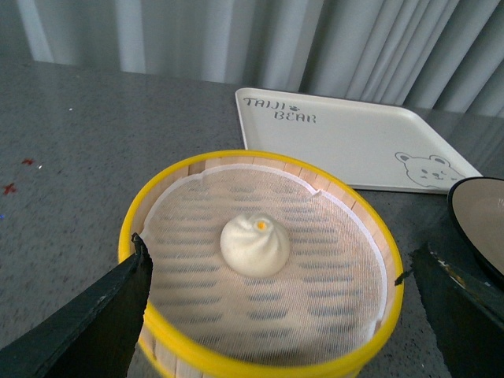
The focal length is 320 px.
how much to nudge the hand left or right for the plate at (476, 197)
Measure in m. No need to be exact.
0.28 m right
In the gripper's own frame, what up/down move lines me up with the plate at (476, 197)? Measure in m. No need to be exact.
0.13 m down
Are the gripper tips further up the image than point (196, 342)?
yes
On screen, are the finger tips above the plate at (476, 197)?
no
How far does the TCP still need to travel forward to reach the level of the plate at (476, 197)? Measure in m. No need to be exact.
0.26 m
